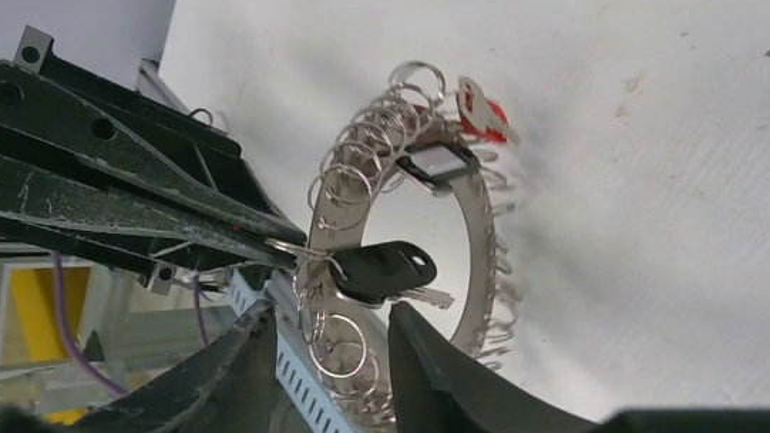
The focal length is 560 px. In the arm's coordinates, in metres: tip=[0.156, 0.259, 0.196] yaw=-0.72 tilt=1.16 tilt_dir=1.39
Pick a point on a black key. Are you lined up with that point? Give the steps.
Black key: pixel (372, 274)
Where the gripper would land, going straight down: (622, 288)
Gap right in the image ≈ -0.024 m
Gap up in the image ≈ 0.009 m
Image right, in the arm's axes = (cos(yaw), sin(yaw)) = (cos(-0.72), sin(-0.72)) = (0.752, -0.659)
Image up, in the arm's axes = (-sin(yaw), cos(yaw)) = (0.659, 0.752)
Move = gap right × image right + gap up × image up = -0.024 × (0.752, -0.659) + 0.009 × (0.659, 0.752) = (-0.012, 0.023) m
Target = tip + move = (0.156, 0.259) + (-0.012, 0.023) = (0.144, 0.282) m
Length of the move = √((-0.012)² + 0.023²) = 0.026 m
Lined up (within 0.02 m)? 0.026 ≥ 0.02, so no
